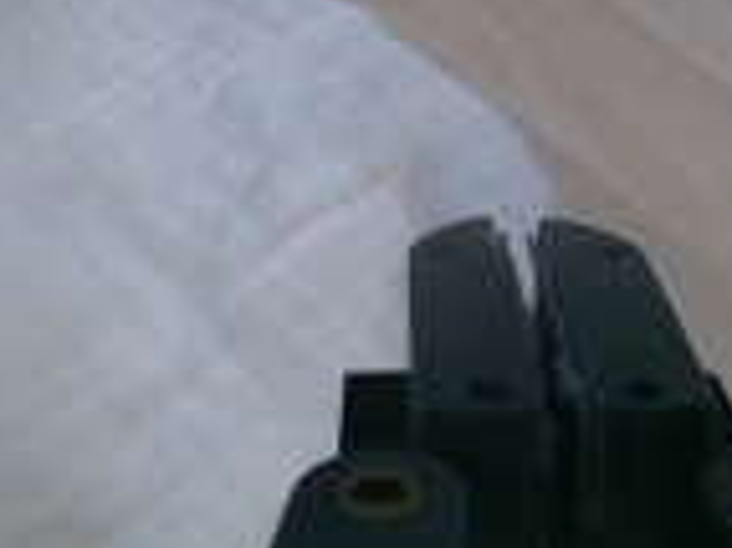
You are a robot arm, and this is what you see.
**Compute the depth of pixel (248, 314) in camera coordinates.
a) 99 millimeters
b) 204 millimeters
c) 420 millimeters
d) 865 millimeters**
b)

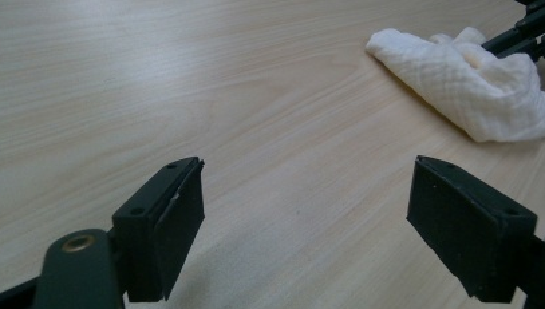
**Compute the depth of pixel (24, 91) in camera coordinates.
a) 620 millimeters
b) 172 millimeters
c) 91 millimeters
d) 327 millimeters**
b)

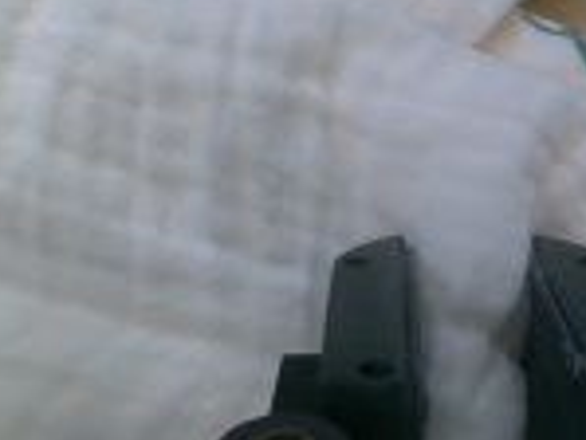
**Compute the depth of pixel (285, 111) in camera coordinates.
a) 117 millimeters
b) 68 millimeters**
a)

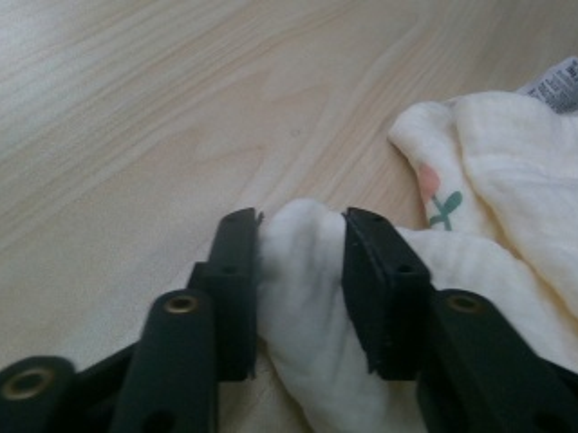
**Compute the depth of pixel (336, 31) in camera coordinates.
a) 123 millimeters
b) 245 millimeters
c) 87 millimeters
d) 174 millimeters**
d)

